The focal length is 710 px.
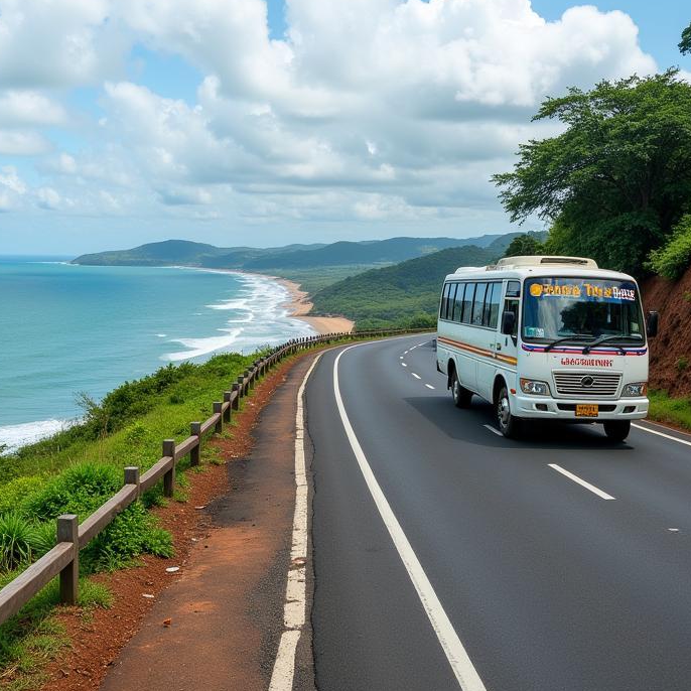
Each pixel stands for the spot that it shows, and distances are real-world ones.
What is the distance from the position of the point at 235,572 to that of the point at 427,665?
8.52 feet

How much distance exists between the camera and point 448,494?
10213 millimetres

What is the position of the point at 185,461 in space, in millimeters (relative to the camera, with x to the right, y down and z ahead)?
(-2666, 1925, 11894)

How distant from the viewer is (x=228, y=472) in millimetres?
11867

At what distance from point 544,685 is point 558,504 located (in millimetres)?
4801

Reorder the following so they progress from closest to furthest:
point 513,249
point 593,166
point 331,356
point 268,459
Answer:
point 268,459 → point 593,166 → point 331,356 → point 513,249

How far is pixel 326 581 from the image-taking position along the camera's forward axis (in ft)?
23.1

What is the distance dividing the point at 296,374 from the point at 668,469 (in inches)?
787

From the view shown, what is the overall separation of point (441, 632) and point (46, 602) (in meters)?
3.33

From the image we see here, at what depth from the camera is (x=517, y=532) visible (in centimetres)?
848

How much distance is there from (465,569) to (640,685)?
234cm

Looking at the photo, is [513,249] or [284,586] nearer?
[284,586]

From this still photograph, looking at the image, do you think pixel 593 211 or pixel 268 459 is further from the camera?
pixel 593 211

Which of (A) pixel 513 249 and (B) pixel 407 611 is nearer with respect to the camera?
(B) pixel 407 611

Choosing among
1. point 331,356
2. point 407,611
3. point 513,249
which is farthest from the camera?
point 513,249

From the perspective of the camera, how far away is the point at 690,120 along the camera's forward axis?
25453 millimetres

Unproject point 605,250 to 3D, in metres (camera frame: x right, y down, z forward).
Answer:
(10.16, -3.74, 27.77)

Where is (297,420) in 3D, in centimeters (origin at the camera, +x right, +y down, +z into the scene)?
(-119, 183, 1763)

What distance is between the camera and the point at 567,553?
7759 mm

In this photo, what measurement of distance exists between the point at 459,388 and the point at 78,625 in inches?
560

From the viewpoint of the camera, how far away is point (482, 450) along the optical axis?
13.3 meters

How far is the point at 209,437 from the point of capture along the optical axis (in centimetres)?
1419

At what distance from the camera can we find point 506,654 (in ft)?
18.2
